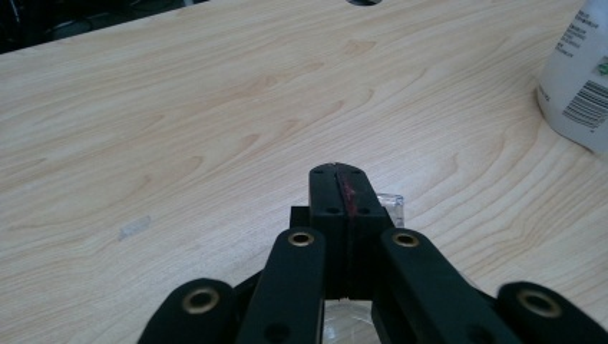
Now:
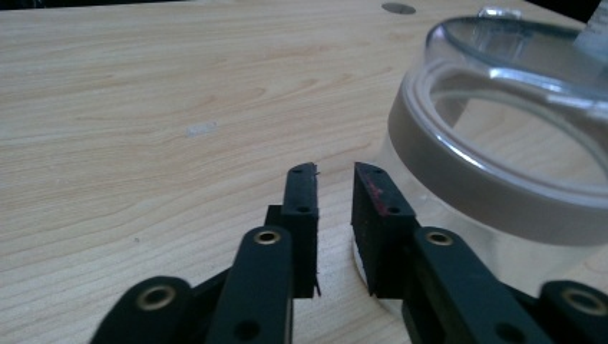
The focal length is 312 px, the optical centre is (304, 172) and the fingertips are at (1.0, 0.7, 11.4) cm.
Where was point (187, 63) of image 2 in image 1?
[122, 128]
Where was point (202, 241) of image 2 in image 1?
out of view
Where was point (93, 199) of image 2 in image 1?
[30, 339]
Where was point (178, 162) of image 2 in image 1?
[112, 278]
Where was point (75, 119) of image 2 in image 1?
[8, 230]
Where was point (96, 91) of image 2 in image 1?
[29, 184]
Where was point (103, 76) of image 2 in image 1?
[36, 161]
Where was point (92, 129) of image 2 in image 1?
[26, 242]
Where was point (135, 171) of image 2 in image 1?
[69, 295]
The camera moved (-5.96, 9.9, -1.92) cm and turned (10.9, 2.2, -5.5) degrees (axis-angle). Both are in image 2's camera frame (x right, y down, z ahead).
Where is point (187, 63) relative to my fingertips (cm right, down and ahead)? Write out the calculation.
Match in image 1: (122, 128)
Lens distortion: small
With the camera's turn undone = (122, 128) rotated by (-10.9, -2.2, 5.5) degrees = (111, 169)
Disparity in y = 169 - 63 = 106 px
Pixels from centre = 169 - 172 = -3 px
Depth = (focal length * move down - pixels from centre * move ahead) / disparity = (312 * 9.9 - (-3) * (-1.92)) / 106 = (3088.8 - 5.76) / 106 = 3083.04 / 106 = 29.1 cm
Right of the camera = (x - centre x) * depth / focal length = (187 - 304) * 29.1 / 312 = -10.9 cm
Down from the camera = (y - centre y) * depth / focal length = (63 - 172) * 29.1 / 312 = -10.2 cm
Offset = (right, down, depth) - fingertips = (-10.9, -10.2, 29.1) - (1.0, 0.7, 11.4) = (-11.9, -10.9, 17.7) cm
Would the fingertips close on that exact spot? no
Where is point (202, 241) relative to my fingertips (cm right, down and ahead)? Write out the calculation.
Match in image 1: out of view, so can't triangulate
Depth by eye ~ 16.2 cm
Right of the camera = (x - centre x) * depth / focal length = (202 - 304) * 16.2 / 312 = -5.3 cm
Down from the camera = (y - centre y) * depth / focal length = (241 - 172) * 16.2 / 312 = 3.6 cm
Offset = (right, down, depth) - fingertips = (-5.3, 3.6, 16.2) - (1.0, 0.7, 11.4) = (-6.3, 2.9, 4.8) cm
Would the fingertips close on that exact spot? no
